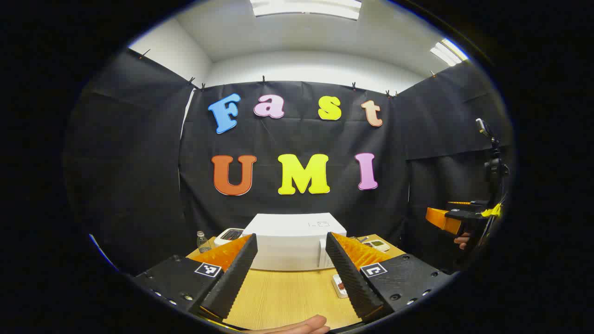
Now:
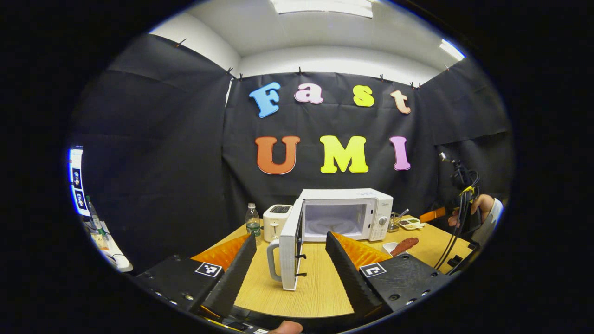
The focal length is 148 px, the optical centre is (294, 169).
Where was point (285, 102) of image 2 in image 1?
[244, 117]
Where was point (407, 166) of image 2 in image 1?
[374, 185]
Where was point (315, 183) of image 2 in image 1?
[272, 204]
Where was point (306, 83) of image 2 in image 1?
[268, 94]
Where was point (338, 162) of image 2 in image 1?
[297, 183]
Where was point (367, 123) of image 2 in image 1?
[332, 139]
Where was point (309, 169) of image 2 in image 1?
[266, 190]
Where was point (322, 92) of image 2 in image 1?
[284, 104]
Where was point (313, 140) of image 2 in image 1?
[271, 159]
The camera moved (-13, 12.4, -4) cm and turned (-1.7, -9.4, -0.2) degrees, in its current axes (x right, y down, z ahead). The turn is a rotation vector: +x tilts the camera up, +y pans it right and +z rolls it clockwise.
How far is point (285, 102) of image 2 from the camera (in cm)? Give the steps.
Same point in image 1: (244, 117)
Lens distortion: too large to triangulate
Depth ≈ 102.7 cm
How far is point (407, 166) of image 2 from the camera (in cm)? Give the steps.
Same point in image 1: (374, 185)
Lens distortion: too large to triangulate
Depth ≈ 87.8 cm
